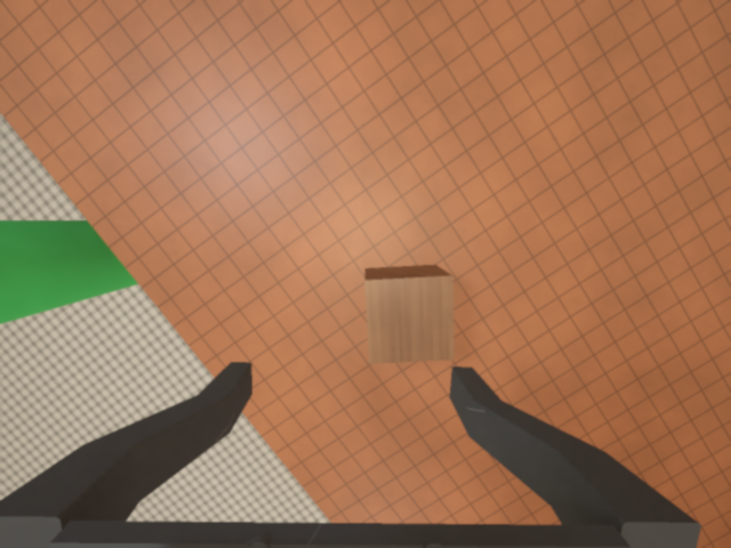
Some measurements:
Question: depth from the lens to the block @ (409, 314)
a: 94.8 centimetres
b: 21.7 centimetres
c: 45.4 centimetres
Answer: b: 21.7 centimetres

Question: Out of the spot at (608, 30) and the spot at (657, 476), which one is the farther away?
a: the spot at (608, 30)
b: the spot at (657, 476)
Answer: b: the spot at (657, 476)

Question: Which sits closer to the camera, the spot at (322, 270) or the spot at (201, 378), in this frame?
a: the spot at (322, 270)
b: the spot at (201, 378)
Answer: a: the spot at (322, 270)

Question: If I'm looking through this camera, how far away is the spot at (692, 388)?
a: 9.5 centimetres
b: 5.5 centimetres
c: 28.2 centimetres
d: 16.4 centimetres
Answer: c: 28.2 centimetres

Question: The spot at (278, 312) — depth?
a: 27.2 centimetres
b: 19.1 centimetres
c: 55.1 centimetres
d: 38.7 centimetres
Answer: a: 27.2 centimetres

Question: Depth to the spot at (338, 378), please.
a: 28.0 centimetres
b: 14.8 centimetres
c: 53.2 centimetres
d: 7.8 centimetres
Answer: a: 28.0 centimetres

